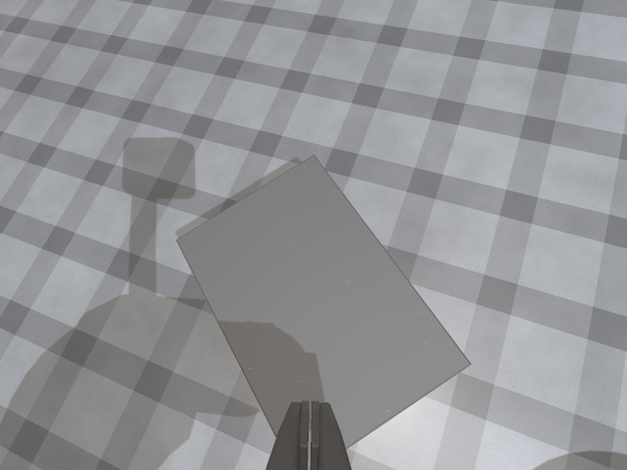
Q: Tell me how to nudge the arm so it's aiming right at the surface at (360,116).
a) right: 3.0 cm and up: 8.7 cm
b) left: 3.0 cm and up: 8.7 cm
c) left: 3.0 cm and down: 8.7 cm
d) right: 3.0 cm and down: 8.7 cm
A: a
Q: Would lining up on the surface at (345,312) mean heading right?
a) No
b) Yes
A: b
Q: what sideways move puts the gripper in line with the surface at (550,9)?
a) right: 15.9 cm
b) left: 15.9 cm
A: a
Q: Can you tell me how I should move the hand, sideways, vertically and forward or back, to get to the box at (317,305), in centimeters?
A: Right: 0.2 cm, up: 0.0 cm and forward: 7.5 cm
